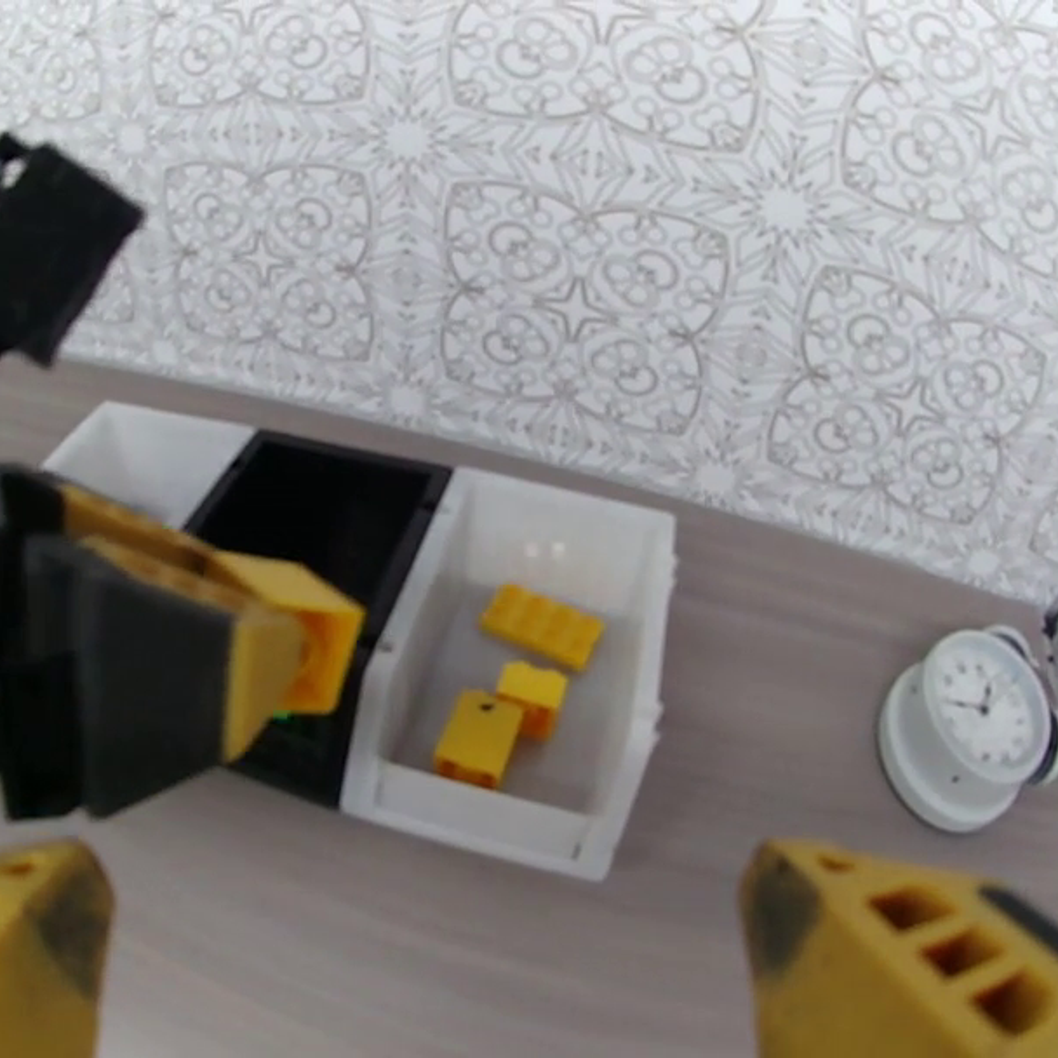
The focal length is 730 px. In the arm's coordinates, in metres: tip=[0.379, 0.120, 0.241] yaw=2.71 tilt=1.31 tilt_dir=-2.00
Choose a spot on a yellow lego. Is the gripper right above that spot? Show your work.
Yellow lego: pixel (524, 618)
Going straight down, the gripper lands at: (446, 1053)
Gap right in the picture ≈ 0.046 m
Gap up in the picture ≈ 0.229 m
Picture right, in the arm's axes = (cos(yaw), sin(yaw)) = (cos(2.71), sin(2.71)) = (-0.908, 0.418)
Picture up, in the arm's axes = (-sin(yaw), cos(yaw)) = (-0.418, -0.908)
Move = gap right × picture right + gap up × picture up = 0.046 × (-0.908, 0.418) + 0.229 × (-0.418, -0.908) = (-0.137, -0.189) m
Goal = tip + move = (0.379, 0.120) + (-0.137, -0.189) = (0.242, -0.069) m
Distance to move = √((-0.137)² + (-0.189)²) = 0.233 m
Lined up (within 0.02 m)? 0.233 ≥ 0.02, so no
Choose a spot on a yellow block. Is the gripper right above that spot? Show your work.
Yellow block: pixel (535, 688)
Going straight down, the gripper lands at: (446, 1053)
Gap right in the picture ≈ 0.045 m
Gap up in the picture ≈ 0.170 m
Picture right, in the arm's axes = (cos(yaw), sin(yaw)) = (cos(2.71), sin(2.71)) = (-0.908, 0.418)
Picture up, in the arm's axes = (-sin(yaw), cos(yaw)) = (-0.418, -0.908)
Move = gap right × picture right + gap up × picture up = 0.045 × (-0.908, 0.418) + 0.170 × (-0.418, -0.908) = (-0.112, -0.136) m
Goal = tip + move = (0.379, 0.120) + (-0.112, -0.136) = (0.267, -0.016) m
Distance to move = √((-0.112)² + (-0.136)²) = 0.176 m
Lined up (within 0.02 m)? 0.176 ≥ 0.02, so no
